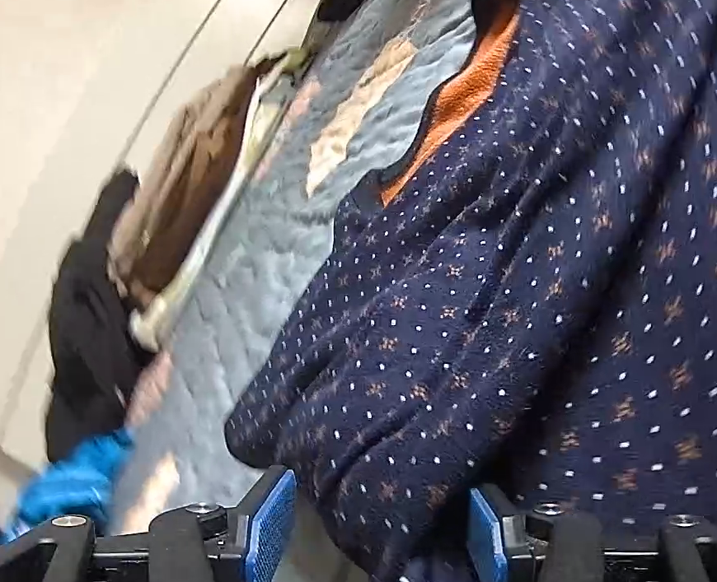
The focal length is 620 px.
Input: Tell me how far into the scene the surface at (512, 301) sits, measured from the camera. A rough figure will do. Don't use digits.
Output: fifteen centimetres
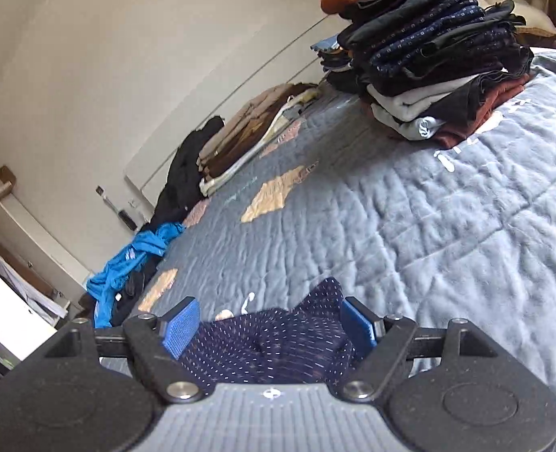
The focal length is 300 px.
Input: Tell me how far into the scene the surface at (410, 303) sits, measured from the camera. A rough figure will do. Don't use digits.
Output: twenty-five centimetres
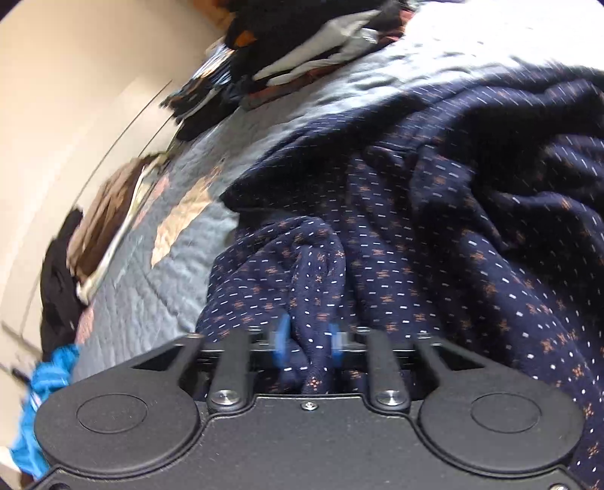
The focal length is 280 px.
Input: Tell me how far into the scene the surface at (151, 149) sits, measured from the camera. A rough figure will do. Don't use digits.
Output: one hundred twenty-five centimetres
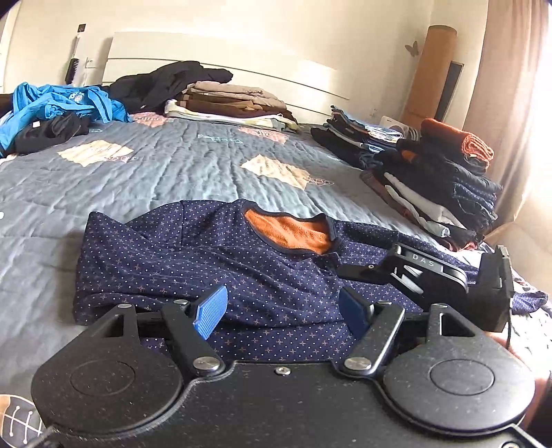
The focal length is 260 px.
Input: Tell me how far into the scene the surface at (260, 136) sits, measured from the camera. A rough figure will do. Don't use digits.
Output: one hundred seven centimetres
